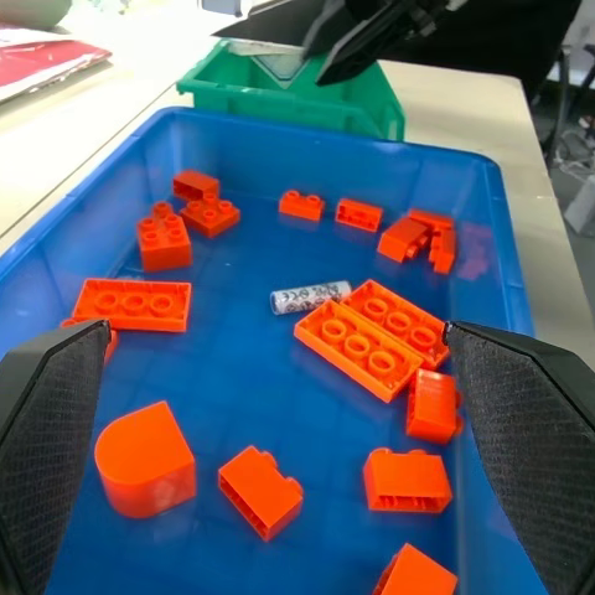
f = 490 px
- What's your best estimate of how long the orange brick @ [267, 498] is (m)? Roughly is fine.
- 0.03 metres
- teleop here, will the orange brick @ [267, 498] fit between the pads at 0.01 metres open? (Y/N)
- N
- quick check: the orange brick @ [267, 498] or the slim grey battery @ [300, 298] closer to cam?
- the orange brick
